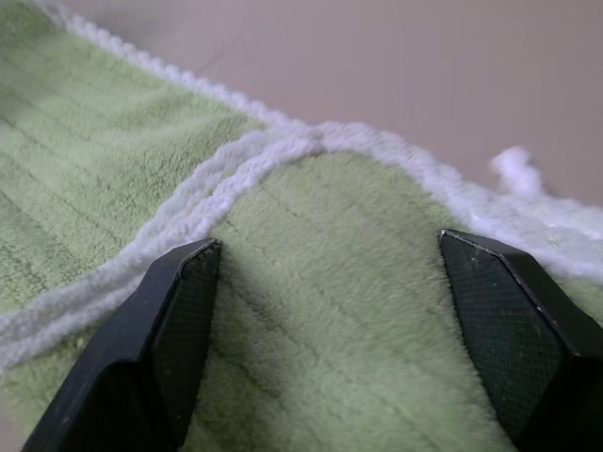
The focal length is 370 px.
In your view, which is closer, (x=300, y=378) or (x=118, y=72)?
(x=300, y=378)

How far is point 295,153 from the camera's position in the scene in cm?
11.7

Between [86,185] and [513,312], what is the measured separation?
12.2cm

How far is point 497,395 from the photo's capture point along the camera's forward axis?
0.233 feet

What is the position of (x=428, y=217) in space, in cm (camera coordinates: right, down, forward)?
(3.6, -0.2, 10.2)

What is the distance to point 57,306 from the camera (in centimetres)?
8.5

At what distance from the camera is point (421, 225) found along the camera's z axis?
0.332ft

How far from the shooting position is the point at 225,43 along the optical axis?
0.180m

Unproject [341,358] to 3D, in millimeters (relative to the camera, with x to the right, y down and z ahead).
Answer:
(10, 30, 83)

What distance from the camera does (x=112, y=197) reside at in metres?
0.114

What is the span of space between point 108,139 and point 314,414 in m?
0.112

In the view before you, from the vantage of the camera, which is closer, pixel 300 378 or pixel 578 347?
pixel 578 347

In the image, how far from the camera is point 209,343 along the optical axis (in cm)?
8.7

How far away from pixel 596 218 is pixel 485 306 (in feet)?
0.180

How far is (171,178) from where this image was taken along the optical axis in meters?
0.116

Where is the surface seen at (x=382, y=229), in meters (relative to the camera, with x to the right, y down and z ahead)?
(0.023, 0.001, 0.100)

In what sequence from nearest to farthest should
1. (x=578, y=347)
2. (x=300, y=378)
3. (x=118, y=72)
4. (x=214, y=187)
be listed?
(x=578, y=347)
(x=300, y=378)
(x=214, y=187)
(x=118, y=72)

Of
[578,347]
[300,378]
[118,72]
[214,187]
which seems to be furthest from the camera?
[118,72]

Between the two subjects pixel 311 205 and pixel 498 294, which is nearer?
pixel 498 294

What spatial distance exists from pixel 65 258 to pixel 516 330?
0.356ft

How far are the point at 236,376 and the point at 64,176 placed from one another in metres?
0.089

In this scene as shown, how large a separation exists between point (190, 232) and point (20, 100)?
0.373 feet

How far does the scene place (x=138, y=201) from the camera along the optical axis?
0.113 meters
